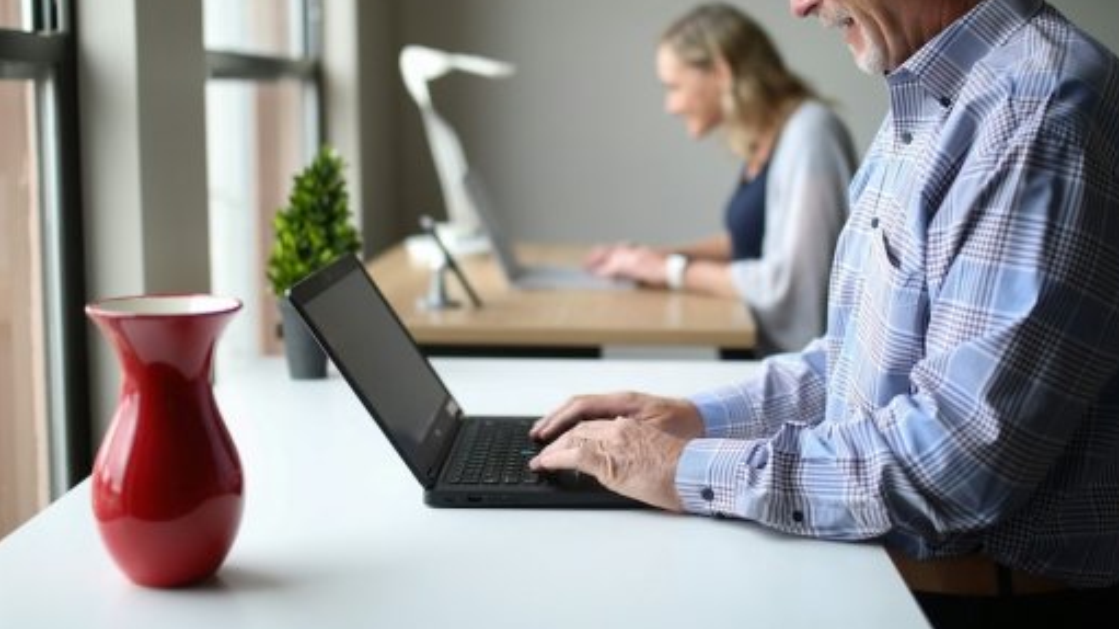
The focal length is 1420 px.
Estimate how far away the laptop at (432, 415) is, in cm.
155.1
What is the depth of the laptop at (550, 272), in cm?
322.5
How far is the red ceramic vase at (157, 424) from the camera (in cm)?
115.9
